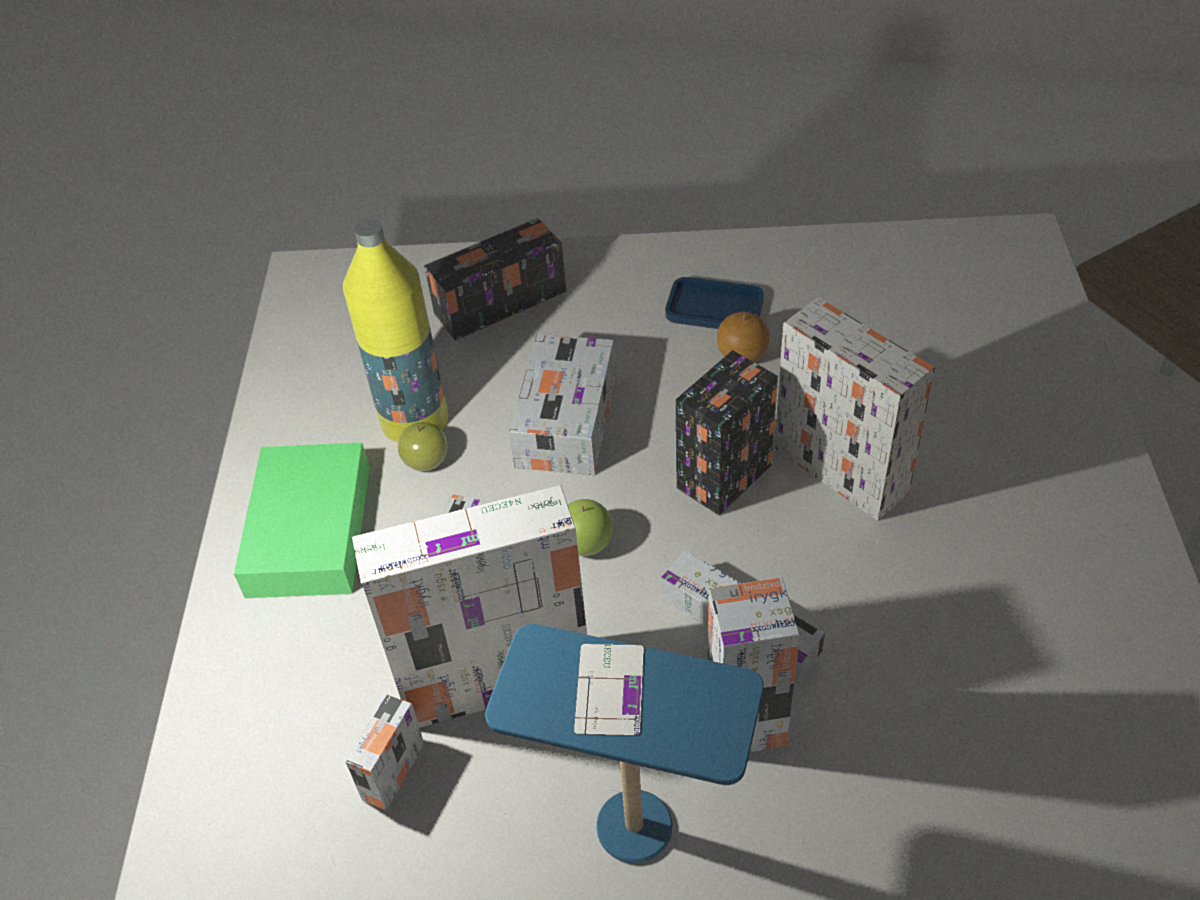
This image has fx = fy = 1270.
Q1. Work out how far the tray at x=710, y=301 is from the camera's viewpoint.
[A] 3.3 ft
[B] 5.7 ft
[C] 1.9 ft
[D] 1.1 ft
A1. [B]

Q2. What's the camera's distance to the box at x=759, y=645?
[A] 3.8 ft
[B] 1.8 ft
[C] 1.2 ft
[D] 2.6 ft
A2. [A]

Q3. In this photo, does the bottle at x=393, y=334 lie less than 11 ft from the point the shot was taken from?
[A] Yes
[B] No
A3. [A]

Q4. How far back from the lens is pixel x=1101, y=523?
[A] 9.8 ft
[B] 4.8 ft
[C] 2.4 ft
A4. [B]

Q5. Camera distance of pixel x=1145, y=475?
[A] 2.6 ft
[B] 4.9 ft
A5. [B]

Q6. between pixel x=777, y=120 and pixel x=205, y=505 which is further from camera
[A] pixel x=777, y=120
[B] pixel x=205, y=505
A6. [A]

Q7. Pixel x=545, y=707 and pixel x=533, y=100: how much farther off is the second one?
[A] 12.9 ft
[B] 3.0 ft
[C] 8.0 ft
[D] 4.9 ft
A7. [C]

Q8. More than 6.3 ft between the camera and pixel x=157, y=515?
[A] No
[B] Yes
A8. [B]

